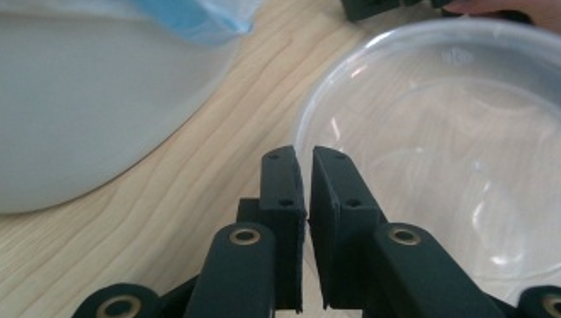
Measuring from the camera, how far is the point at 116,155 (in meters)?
0.150

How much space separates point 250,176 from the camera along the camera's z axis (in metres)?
0.184

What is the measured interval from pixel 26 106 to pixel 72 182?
49mm

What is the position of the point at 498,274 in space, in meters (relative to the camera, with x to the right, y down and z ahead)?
(0.100, 0.053, 0.170)

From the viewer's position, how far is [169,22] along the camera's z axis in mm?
109

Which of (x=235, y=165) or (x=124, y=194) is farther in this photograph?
(x=235, y=165)

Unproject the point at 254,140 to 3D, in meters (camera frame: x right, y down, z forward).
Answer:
(-0.014, -0.010, 0.197)

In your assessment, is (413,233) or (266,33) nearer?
(413,233)

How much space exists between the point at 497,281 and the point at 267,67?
0.554 ft

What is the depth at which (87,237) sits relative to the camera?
147 mm

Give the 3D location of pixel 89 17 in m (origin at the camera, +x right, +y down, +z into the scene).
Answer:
(-0.048, -0.036, 0.092)

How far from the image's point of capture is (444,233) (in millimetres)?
180

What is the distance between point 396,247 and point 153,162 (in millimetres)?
134

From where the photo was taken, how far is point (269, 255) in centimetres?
6.7

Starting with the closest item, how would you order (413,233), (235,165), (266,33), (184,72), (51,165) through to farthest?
(413,233) → (51,165) → (184,72) → (235,165) → (266,33)

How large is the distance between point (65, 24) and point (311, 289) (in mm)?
131

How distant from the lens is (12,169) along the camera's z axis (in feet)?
0.387

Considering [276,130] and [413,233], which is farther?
[276,130]

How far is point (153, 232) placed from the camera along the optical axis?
155 millimetres

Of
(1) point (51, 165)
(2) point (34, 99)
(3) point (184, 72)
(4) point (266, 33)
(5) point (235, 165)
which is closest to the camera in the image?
(2) point (34, 99)

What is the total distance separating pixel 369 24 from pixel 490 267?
0.644 feet

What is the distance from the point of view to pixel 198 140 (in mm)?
188
